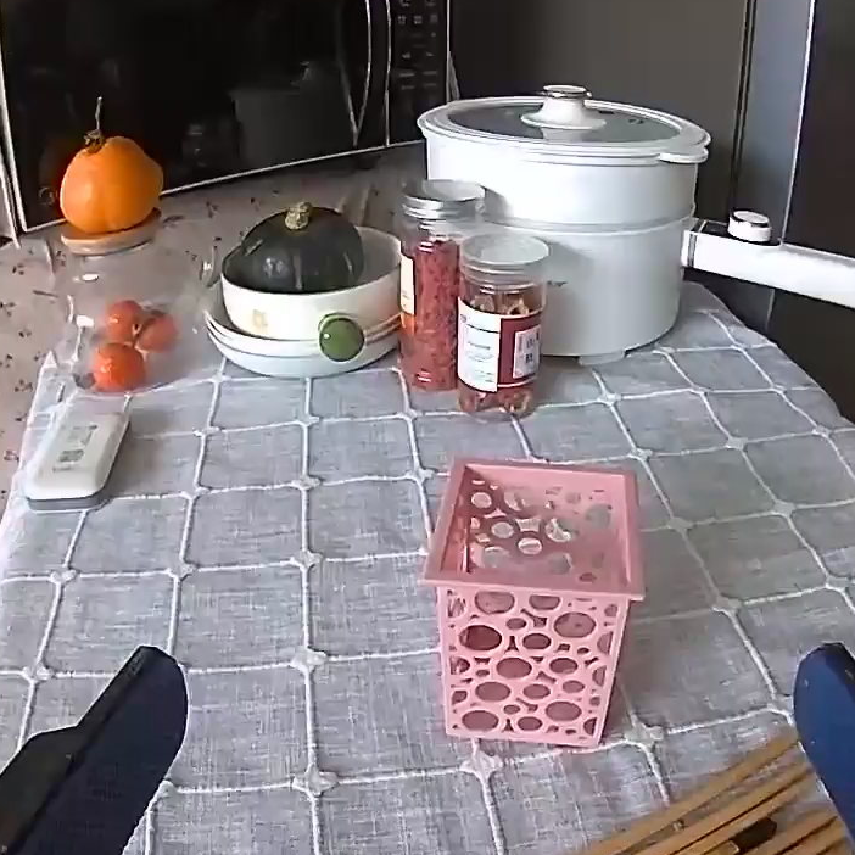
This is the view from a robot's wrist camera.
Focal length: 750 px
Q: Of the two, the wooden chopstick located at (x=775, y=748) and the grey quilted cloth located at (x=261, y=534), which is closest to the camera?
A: It's the wooden chopstick.
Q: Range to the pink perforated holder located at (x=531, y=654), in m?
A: Somewhere near 0.277 meters.
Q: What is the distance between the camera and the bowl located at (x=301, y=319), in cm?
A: Approximately 52.0 centimeters.
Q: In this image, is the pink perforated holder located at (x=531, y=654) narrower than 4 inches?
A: yep
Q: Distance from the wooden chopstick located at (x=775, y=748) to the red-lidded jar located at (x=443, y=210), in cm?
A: Estimated: 38.1 centimeters.
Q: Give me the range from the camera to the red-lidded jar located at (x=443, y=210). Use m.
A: 0.485 meters.
